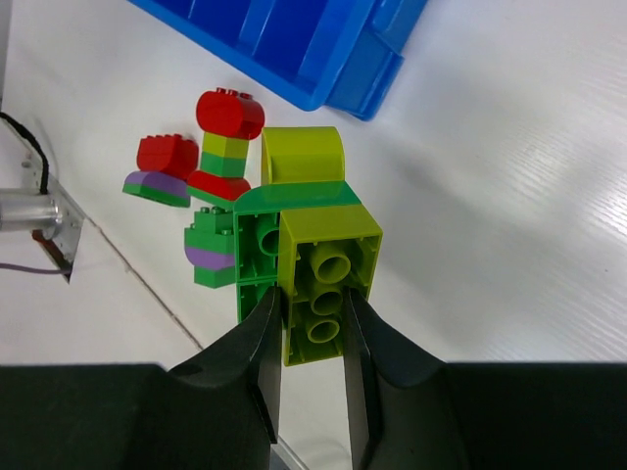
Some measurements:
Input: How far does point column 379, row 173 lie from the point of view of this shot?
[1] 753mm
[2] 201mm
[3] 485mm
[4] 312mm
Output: [4]
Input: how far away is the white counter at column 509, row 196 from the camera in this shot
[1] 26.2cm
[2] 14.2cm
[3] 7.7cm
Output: [1]
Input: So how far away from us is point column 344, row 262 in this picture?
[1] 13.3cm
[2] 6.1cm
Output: [1]
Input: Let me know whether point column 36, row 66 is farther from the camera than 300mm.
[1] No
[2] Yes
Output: [2]
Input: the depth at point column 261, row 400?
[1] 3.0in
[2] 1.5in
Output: [1]
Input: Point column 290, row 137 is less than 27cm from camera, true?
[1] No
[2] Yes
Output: [2]
